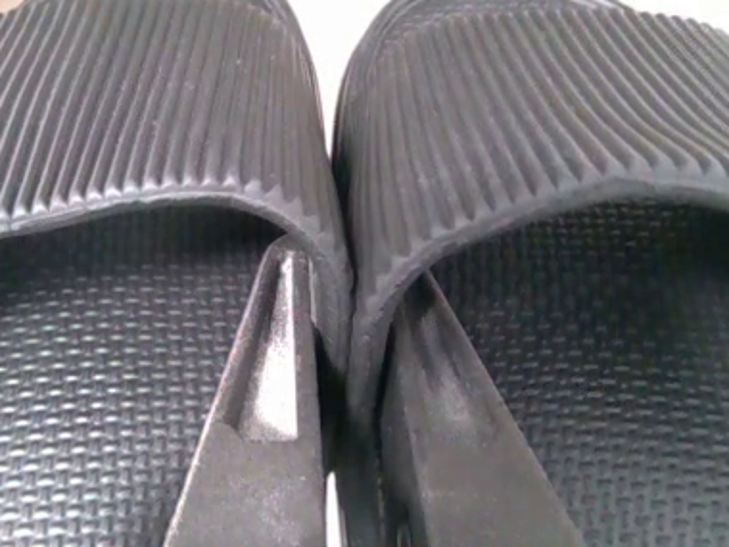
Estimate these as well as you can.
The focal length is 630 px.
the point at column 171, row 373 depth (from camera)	11.5 centimeters
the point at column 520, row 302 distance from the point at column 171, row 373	7.2 centimeters
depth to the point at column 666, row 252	14.6 centimeters
